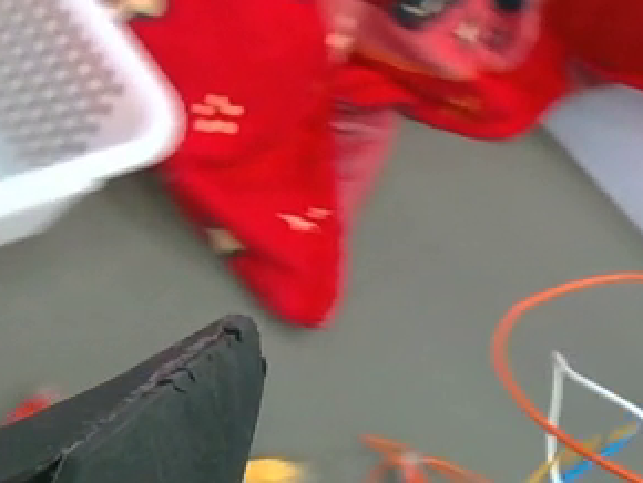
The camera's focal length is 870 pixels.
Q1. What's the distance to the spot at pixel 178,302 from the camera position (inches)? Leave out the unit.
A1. 19.8

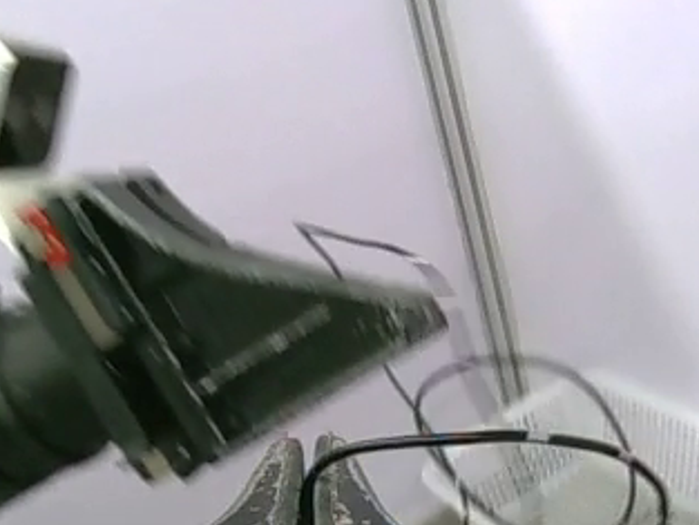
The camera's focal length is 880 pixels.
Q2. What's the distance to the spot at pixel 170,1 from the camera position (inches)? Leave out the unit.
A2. 33.4

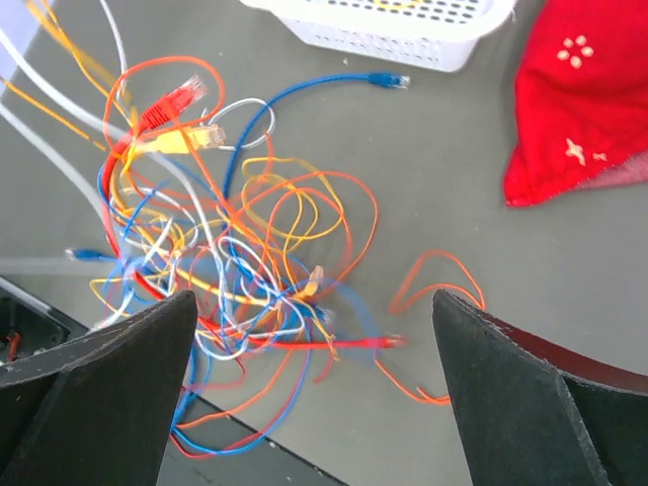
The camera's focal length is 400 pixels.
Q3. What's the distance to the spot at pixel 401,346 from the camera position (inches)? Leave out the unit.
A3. 14.4

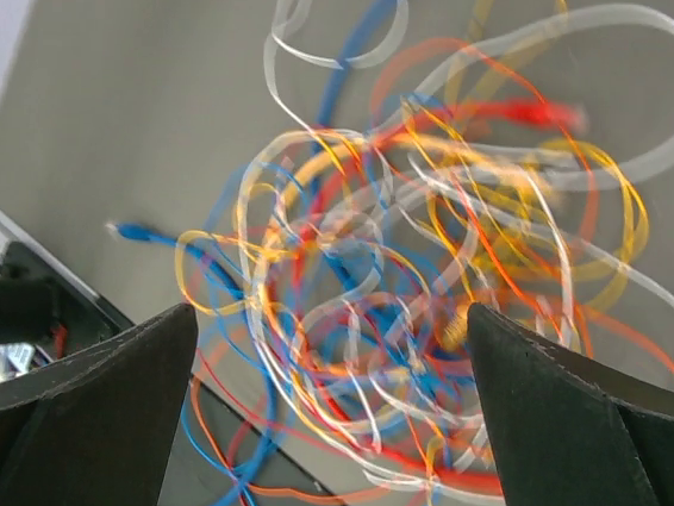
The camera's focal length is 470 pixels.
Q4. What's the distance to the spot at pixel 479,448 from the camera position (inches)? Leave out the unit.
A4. 10.8

